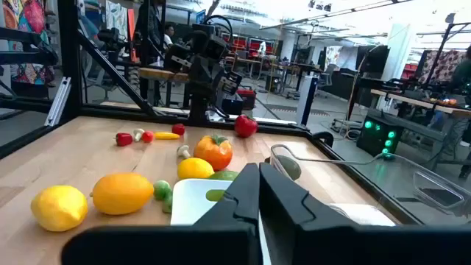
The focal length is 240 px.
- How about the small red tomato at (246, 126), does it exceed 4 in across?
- no
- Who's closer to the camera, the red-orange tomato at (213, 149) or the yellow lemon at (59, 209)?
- the yellow lemon
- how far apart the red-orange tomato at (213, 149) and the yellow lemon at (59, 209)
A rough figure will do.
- 11 in
